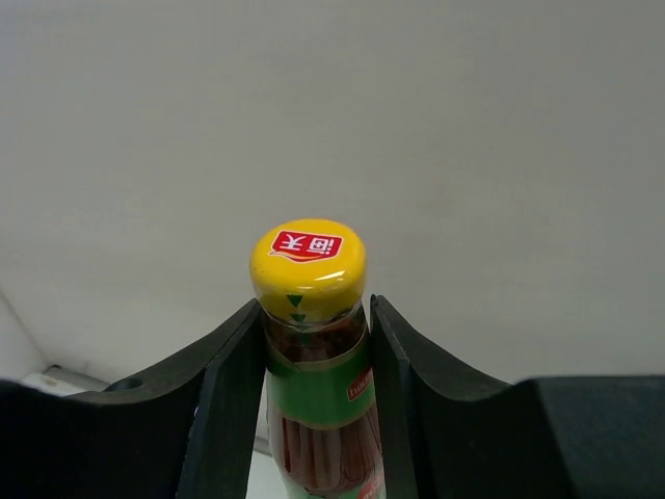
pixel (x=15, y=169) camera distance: 19.3 inches
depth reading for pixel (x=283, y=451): 5.3 inches
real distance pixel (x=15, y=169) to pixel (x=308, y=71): 16.1 inches
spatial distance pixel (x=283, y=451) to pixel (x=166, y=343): 19.5 inches
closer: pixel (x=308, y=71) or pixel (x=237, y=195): pixel (x=308, y=71)
